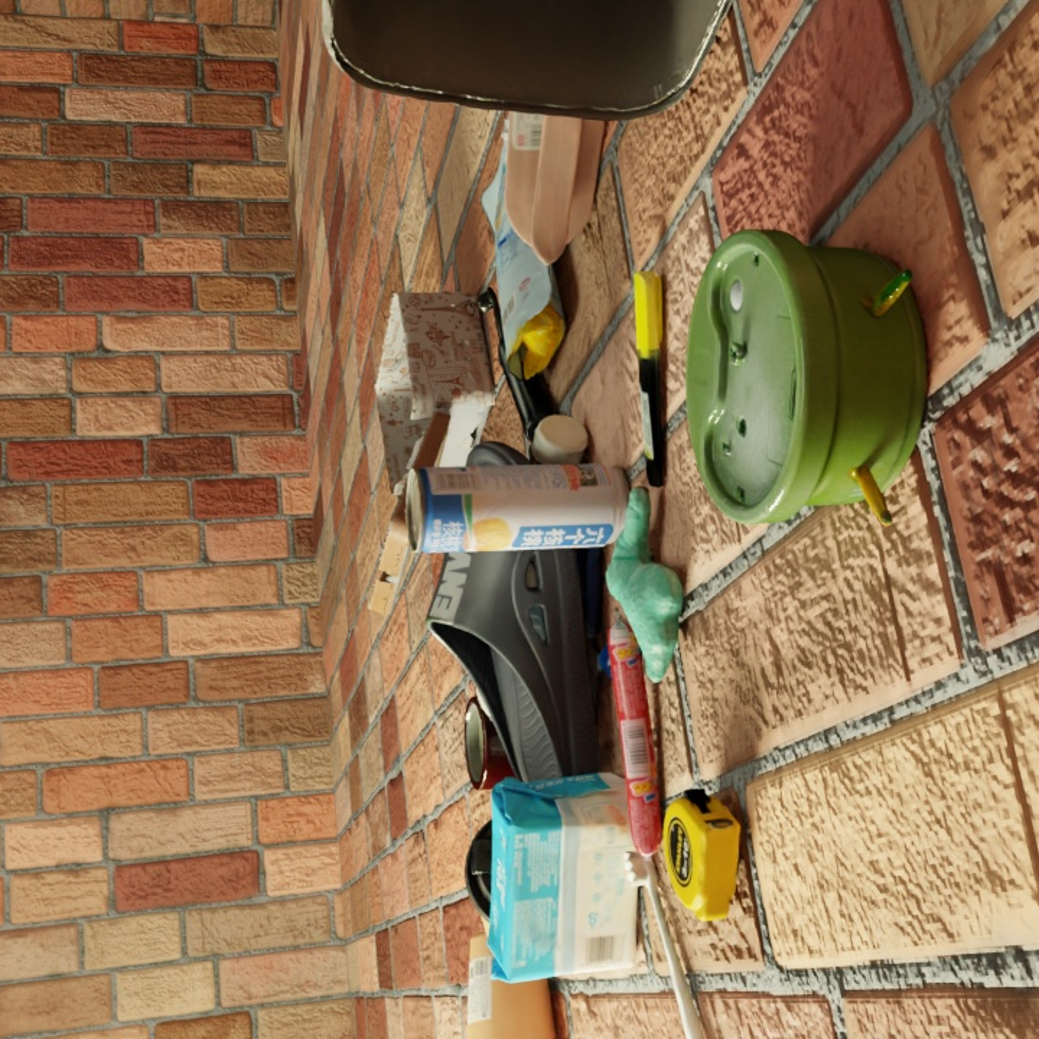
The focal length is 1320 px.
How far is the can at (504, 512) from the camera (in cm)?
82.9
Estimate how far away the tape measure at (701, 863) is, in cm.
68.8
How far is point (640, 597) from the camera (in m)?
0.753
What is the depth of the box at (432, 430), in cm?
122.2
